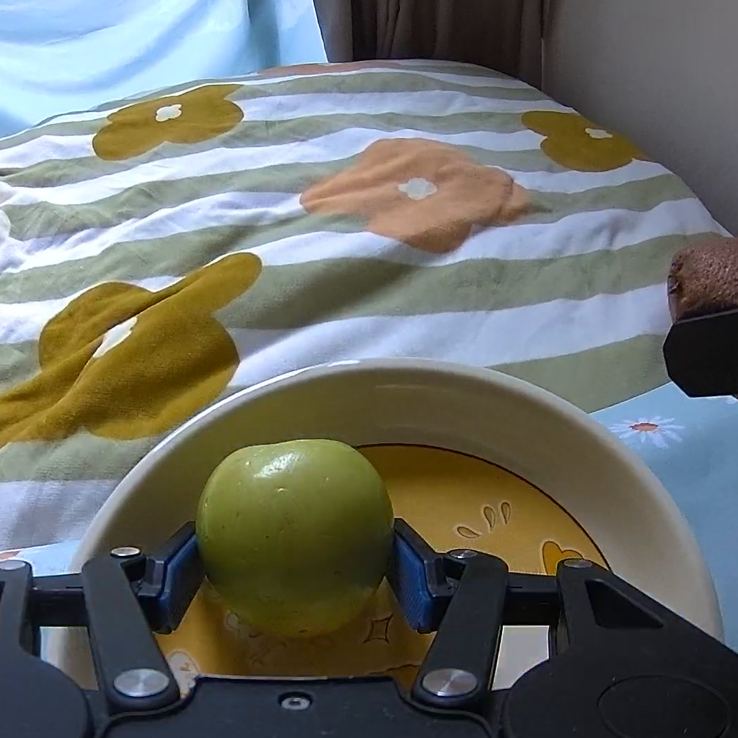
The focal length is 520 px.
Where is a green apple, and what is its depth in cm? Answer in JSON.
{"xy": [293, 535], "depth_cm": 12.1}
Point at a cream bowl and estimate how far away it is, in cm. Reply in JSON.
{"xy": [443, 387], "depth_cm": 17.5}
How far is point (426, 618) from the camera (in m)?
0.101
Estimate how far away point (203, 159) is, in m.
0.702
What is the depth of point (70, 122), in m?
0.833
